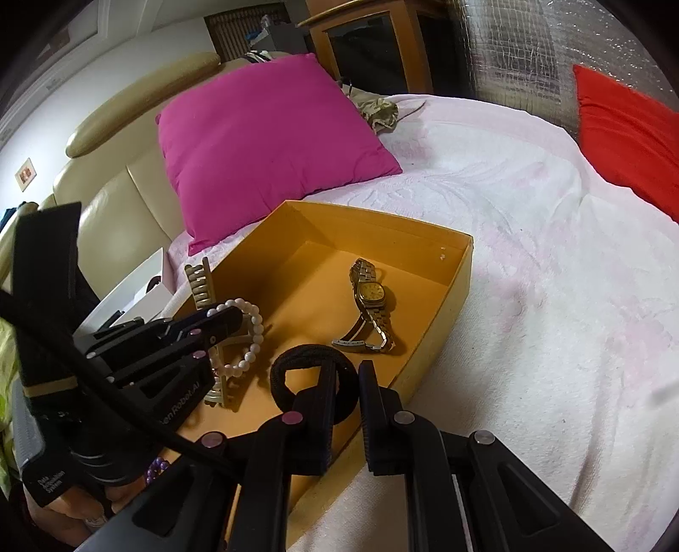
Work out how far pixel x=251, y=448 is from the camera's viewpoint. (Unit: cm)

roughly 6.8 centimeters

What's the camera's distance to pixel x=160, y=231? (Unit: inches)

roughly 16.2 inches

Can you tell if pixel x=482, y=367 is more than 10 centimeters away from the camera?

yes

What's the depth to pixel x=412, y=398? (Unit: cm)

roughly 16.6 centimeters

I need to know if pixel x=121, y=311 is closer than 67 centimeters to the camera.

yes

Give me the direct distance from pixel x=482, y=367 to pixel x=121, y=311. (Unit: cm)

roughly 58.3 centimeters

